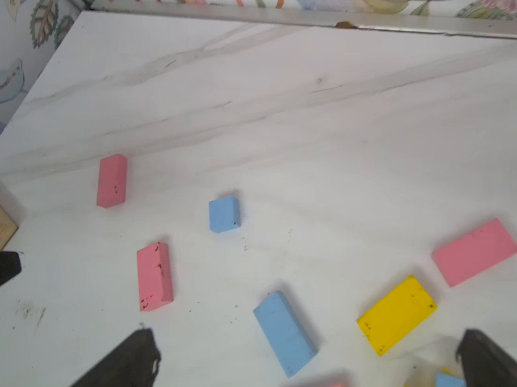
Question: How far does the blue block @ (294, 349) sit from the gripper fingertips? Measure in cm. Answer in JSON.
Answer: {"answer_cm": 19.3}

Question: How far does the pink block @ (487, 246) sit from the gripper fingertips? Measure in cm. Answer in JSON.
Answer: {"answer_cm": 22.0}

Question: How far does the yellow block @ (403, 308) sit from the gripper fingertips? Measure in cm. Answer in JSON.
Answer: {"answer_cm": 18.7}

